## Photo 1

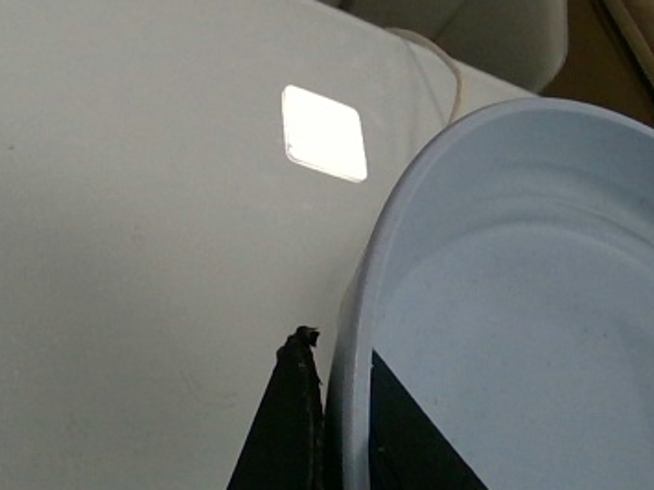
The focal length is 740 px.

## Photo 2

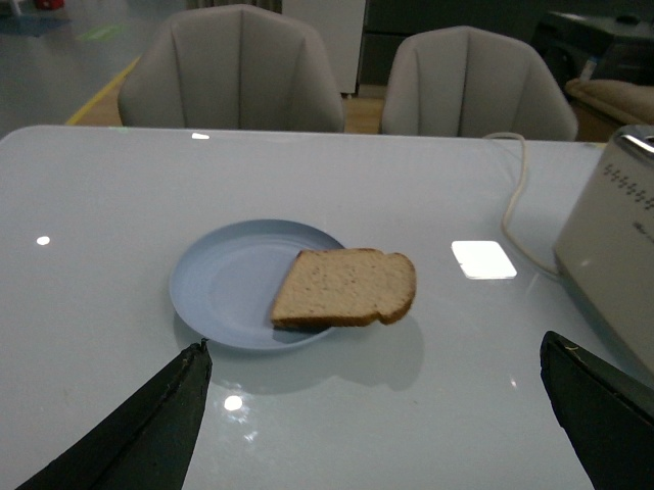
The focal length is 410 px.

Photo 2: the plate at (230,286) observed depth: 443 mm
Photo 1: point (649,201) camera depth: 182 mm
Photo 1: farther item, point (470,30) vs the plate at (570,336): point (470,30)
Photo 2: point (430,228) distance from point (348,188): 149 mm
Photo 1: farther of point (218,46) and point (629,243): point (218,46)
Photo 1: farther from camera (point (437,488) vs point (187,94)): point (187,94)
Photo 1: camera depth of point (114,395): 377 mm
